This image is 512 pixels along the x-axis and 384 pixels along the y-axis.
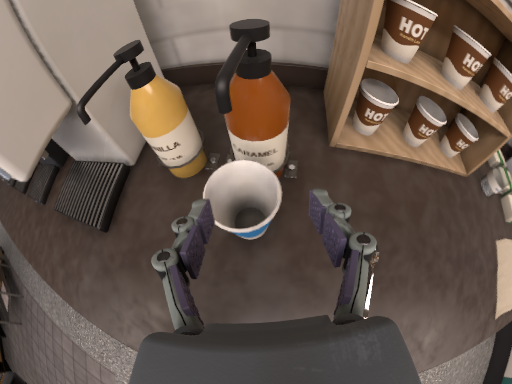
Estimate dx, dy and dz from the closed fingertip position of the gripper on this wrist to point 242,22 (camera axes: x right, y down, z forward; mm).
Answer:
(-17, -188, 6)

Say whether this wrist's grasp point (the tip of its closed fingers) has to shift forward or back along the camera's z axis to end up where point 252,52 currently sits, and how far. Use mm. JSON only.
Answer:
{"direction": "forward", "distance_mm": 32}

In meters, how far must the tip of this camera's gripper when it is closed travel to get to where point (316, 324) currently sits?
0.10

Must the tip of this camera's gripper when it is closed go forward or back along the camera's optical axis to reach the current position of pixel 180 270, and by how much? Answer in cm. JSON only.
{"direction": "back", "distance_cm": 4.7}

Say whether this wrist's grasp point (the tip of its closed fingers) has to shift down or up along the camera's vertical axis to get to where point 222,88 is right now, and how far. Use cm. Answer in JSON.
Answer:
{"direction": "up", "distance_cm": 8.0}

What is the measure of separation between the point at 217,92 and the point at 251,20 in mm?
122

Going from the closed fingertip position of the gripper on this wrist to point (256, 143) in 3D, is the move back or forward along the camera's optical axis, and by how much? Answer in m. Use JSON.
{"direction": "forward", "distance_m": 0.115}

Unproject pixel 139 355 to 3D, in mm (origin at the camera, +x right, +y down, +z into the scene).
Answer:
(-32, 45, 33)

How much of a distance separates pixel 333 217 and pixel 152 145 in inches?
11.75

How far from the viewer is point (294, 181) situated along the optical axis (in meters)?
0.37

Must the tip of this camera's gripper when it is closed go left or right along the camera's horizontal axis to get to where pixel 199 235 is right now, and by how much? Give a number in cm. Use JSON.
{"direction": "left", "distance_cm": 3.9}

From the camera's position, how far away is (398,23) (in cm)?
15.5

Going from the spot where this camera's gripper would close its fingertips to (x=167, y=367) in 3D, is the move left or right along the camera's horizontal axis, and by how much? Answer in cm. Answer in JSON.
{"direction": "left", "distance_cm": 2.6}

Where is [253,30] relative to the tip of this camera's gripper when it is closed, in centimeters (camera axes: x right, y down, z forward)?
(-0.6, -16.4, -0.3)

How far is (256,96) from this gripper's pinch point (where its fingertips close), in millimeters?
136

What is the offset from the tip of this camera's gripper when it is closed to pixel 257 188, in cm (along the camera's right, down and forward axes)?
(-0.1, -2.2, 15.0)

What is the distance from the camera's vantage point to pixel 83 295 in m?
0.28

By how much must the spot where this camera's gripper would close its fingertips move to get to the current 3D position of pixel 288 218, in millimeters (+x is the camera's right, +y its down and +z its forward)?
(53, 30, 198)

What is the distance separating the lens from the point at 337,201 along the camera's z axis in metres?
0.34
